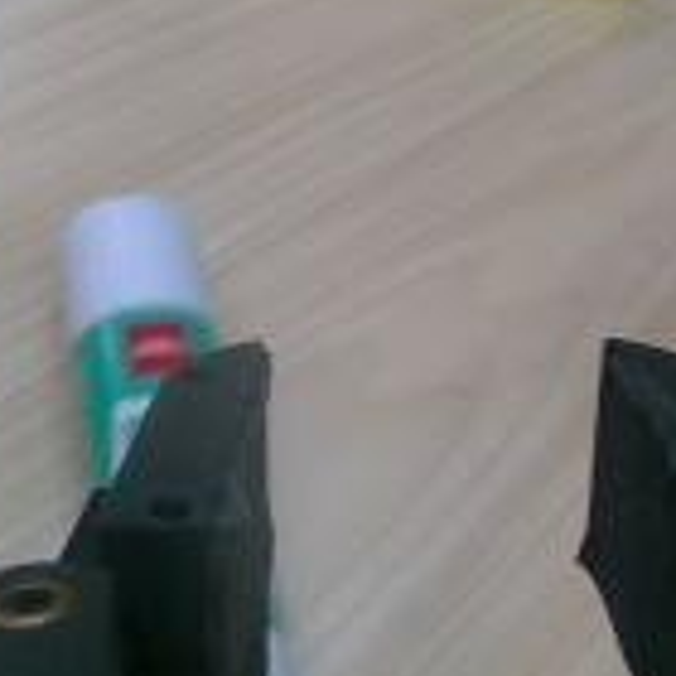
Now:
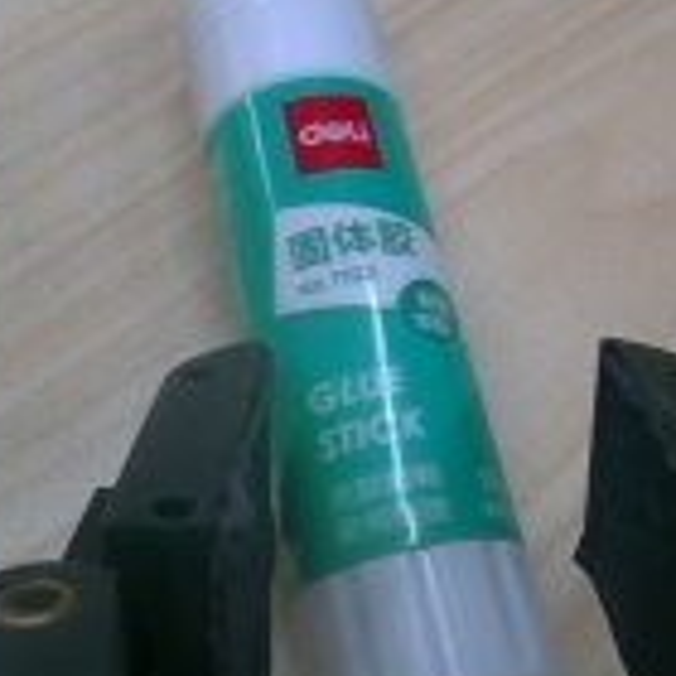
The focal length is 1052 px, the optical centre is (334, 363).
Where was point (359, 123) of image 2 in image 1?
[181, 338]
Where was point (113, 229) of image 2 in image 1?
[4, 410]
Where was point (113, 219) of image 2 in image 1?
[4, 403]
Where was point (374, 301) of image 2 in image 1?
hidden
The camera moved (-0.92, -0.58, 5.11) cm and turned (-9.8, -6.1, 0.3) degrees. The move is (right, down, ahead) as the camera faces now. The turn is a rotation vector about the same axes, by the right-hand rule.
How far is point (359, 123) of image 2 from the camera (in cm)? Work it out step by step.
Same point in image 1: (181, 338)
Lens distortion: small
With the camera's turn undone = (181, 338) rotated by (9.8, 6.1, -0.3) degrees = (292, 157)
Parallax in x = 292 - 359 = -67 px
Pixels from centre = 292 - 334 = -42 px
Depth = (focal length * move right - pixels from centre * move ahead) / parallax = (1052 * (-0.92) - (-42) * 5.11) / (-67) = (-967.84 - (-214.62)) / (-67) = -753.22 / (-67) = 11.2 cm
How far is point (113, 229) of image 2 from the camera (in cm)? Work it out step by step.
Same point in image 1: (4, 410)
Lens distortion: small
With the camera's turn undone = (4, 410) rotated by (9.8, 6.1, -0.3) degrees = (122, 232)
Parallax in x = 122 - 113 = 9 px, too small to triangulate
Estimated depth: about 14.2 cm
